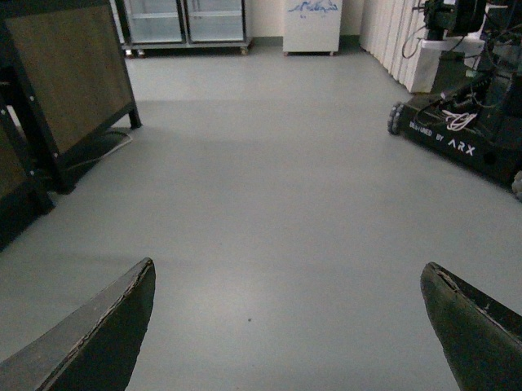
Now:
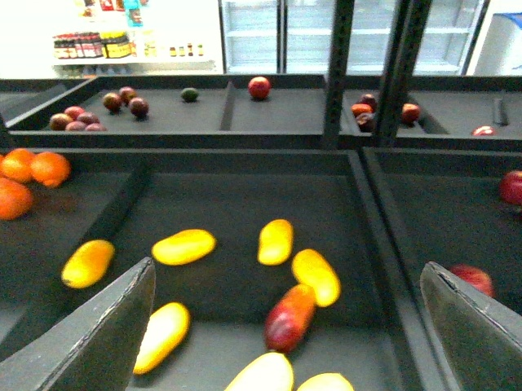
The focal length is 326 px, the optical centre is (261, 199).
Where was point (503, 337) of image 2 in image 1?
on the gripper
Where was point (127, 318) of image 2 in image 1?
on the gripper
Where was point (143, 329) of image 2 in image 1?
on the gripper
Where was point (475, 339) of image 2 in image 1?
on the gripper
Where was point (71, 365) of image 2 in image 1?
on the gripper
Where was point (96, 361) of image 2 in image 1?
on the gripper
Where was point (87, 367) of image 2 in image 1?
on the gripper
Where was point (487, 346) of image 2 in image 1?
on the gripper
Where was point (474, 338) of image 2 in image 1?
on the gripper
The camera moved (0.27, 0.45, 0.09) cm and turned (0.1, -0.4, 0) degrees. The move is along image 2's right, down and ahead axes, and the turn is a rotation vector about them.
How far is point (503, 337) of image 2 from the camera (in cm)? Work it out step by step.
Same point in image 1: it moves with the camera, so can't triangulate
Depth by eye ≈ 7.0 cm
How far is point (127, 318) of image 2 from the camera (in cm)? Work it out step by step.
Same point in image 1: it moves with the camera, so can't triangulate
Depth by eye ≈ 8.2 cm
